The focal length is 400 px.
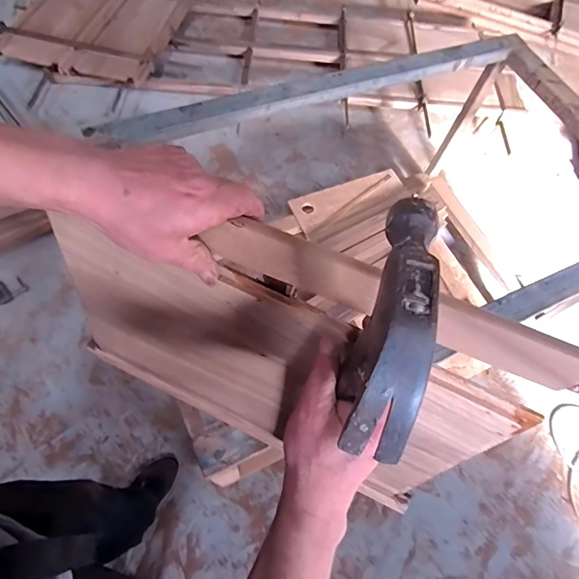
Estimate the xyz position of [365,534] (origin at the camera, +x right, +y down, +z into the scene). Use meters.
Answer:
(0.218, 0.702, 1.162)

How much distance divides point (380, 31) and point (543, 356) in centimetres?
219.6

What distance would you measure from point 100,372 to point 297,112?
136.2 centimetres

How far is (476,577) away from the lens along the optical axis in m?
1.122

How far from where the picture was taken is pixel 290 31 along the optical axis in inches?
85.65

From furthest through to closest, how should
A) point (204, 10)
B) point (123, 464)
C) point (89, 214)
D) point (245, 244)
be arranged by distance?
point (204, 10)
point (123, 464)
point (245, 244)
point (89, 214)

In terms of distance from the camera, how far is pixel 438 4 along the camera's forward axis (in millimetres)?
2327

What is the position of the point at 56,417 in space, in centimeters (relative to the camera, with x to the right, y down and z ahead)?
(-69.3, 38.0, 120.2)

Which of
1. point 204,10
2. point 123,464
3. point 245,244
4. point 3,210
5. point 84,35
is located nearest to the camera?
point 245,244

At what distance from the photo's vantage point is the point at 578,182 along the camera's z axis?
1785mm

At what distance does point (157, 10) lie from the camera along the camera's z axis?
190.8 centimetres

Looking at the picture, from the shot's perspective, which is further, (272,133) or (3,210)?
(272,133)

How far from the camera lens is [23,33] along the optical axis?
5.724ft

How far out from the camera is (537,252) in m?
1.601

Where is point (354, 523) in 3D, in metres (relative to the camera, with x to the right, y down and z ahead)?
(0.189, 0.675, 1.168)

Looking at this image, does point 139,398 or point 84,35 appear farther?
point 84,35

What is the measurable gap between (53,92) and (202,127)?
1.325 metres

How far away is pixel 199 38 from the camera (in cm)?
208.5

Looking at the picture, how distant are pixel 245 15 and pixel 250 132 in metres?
0.816

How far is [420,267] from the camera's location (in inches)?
7.99

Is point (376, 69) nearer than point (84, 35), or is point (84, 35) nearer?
point (376, 69)

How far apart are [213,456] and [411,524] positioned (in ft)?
2.884

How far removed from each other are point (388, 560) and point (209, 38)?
2.395 m
